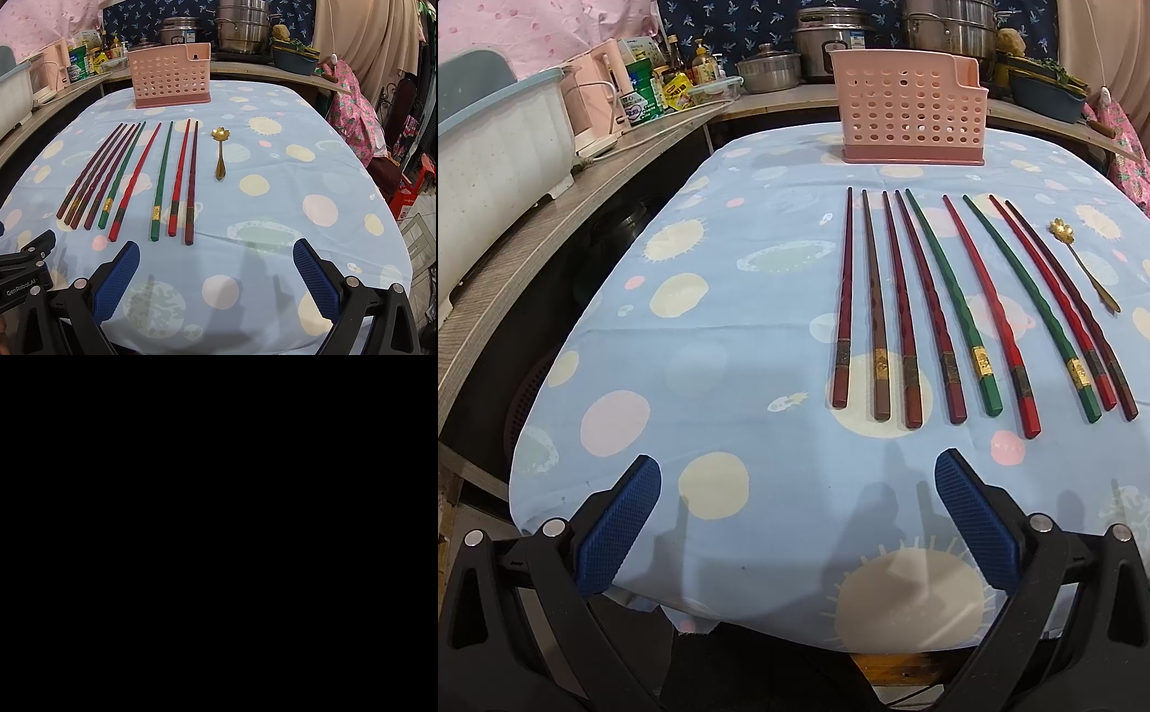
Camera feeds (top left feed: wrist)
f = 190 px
distance from camera to the gold flower-bowled spoon at (220, 155)?
[A] 525 millimeters
[B] 1030 millimeters
[C] 268 millimeters
[D] 2020 millimeters
[C] 268 millimeters
Calculate the distance from the spot at (210, 316) to the pink holder at (170, 75).
[A] 3315 millimeters
[B] 855 millimeters
[C] 434 millimeters
[D] 1683 millimeters
[C] 434 millimeters
distance camera the pink holder at (170, 75)
[A] 374 millimeters
[B] 240 millimeters
[C] 154 millimeters
[D] 583 millimeters
[A] 374 millimeters
For this image, is the spot at (82, 125) less than 800 millimeters away from the camera?
[A] Yes
[B] No
[A] Yes
Looking at this photo, is the spot at (210, 316) farther from the camera than the spot at (84, 64)?
[A] No
[B] Yes
[A] No
Quick one: depth of the spot at (206, 241)?
[A] 306 millimeters
[B] 93 millimeters
[C] 169 millimeters
[D] 51 millimeters
[C] 169 millimeters
